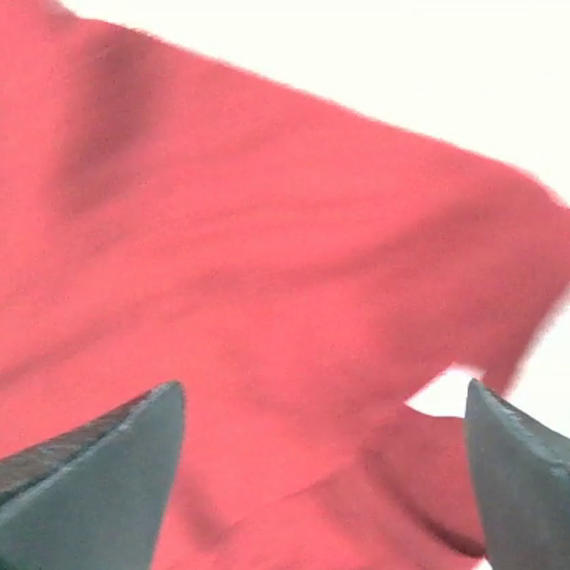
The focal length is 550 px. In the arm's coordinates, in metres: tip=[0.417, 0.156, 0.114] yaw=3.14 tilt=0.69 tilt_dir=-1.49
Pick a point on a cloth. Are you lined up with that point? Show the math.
Cloth: at (125, 213)
Where the gripper would land if lowered vertically: (345, 330)
Gap right in the picture ≈ -0.095 m
Gap up in the picture ≈ 0.052 m
Picture right, in the arm's axes = (cos(yaw), sin(yaw)) = (cos(3.14), sin(3.14)) = (-1.000, 0.002)
Picture up, in the arm's axes = (-sin(yaw), cos(yaw)) = (-0.002, -1.000)
Move = gap right × picture right + gap up × picture up = -0.095 × (-1.000, 0.002) + 0.052 × (-0.002, -1.000) = (0.095, -0.052) m
New position = tip + move = (0.417, 0.156) + (0.095, -0.052) = (0.512, 0.104) m
Length of the move = √(0.095² + (-0.052)²) = 0.108 m
Lined up (within 0.02 m)? 0.108 ≥ 0.02, so no
